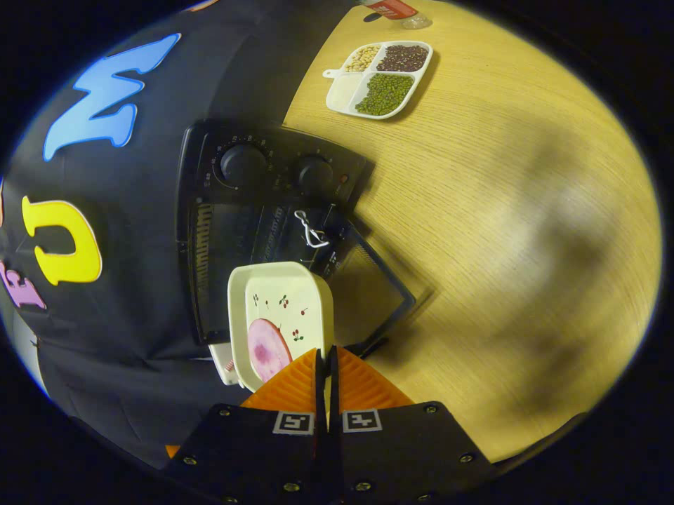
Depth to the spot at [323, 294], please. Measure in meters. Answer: It's roughly 0.139 meters from the lens.
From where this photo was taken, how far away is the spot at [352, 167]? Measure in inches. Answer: 8.8 inches from the camera.
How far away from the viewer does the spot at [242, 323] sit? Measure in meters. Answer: Close to 0.216 meters.
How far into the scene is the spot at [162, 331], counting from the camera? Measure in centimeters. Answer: 56.8 centimeters from the camera.
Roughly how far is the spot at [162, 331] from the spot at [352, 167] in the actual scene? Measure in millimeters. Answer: Estimated: 833 millimeters.
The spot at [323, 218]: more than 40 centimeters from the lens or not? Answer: No.
